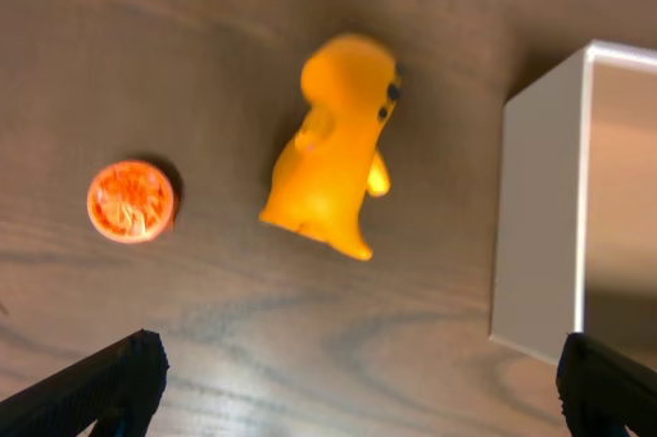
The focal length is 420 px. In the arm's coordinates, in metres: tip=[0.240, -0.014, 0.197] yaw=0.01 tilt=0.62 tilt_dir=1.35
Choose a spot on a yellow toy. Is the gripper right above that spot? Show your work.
Yellow toy: pixel (331, 168)
Going straight down, the gripper lands at: (308, 294)
Error right in the picture ≈ 0.009 m
Error up in the picture ≈ 0.078 m
Picture right, in the arm's axes = (cos(yaw), sin(yaw)) = (cos(0.01), sin(0.01)) = (1.000, 0.010)
Picture up, in the arm's axes = (-sin(yaw), cos(yaw)) = (-0.010, 1.000)
Move = error right · picture right + error up · picture up = 0.009 · (1.000, 0.010) + 0.078 · (-0.010, 1.000) = (0.008, 0.078) m
Target = tip + move = (0.240, -0.014) + (0.008, 0.078) = (0.248, 0.064) m
Length of the move = √(0.008² + 0.078²) = 0.078 m
Lined up (within 0.02 m)? 0.078 ≥ 0.02, so no
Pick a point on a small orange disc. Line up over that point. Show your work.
Small orange disc: pixel (131, 200)
Going straight down, the gripper lands at: (308, 294)
Error right in the picture ≈ -0.115 m
Error up in the picture ≈ 0.061 m
Picture right, in the arm's axes = (cos(yaw), sin(yaw)) = (cos(0.01), sin(0.01)) = (1.000, 0.010)
Picture up, in the arm's axes = (-sin(yaw), cos(yaw)) = (-0.010, 1.000)
Move = error right · picture right + error up · picture up = -0.115 · (1.000, 0.010) + 0.061 · (-0.010, 1.000) = (-0.116, 0.060) m
Target = tip + move = (0.240, -0.014) + (-0.116, 0.060) = (0.124, 0.046) m
Length of the move = √((-0.116)² + 0.060²) = 0.131 m
Already lined up (within 0.02 m)? 0.131 ≥ 0.02, so no
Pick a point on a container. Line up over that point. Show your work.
Container: pixel (630, 244)
Going straight down, the gripper lands at: (308, 294)
Error right in the picture ≈ 0.262 m
Error up in the picture ≈ 0.040 m
Picture right, in the arm's axes = (cos(yaw), sin(yaw)) = (cos(0.01), sin(0.01)) = (1.000, 0.010)
Picture up, in the arm's axes = (-sin(yaw), cos(yaw)) = (-0.010, 1.000)
Move = error right · picture right + error up · picture up = 0.262 · (1.000, 0.010) + 0.040 · (-0.010, 1.000) = (0.262, 0.043) m
Target = tip + move = (0.240, -0.014) + (0.262, 0.043) = (0.502, 0.029) m
Length of the move = √(0.262² + 0.043²) = 0.266 m
Already lined up (within 0.02 m)? 0.266 ≥ 0.02, so no
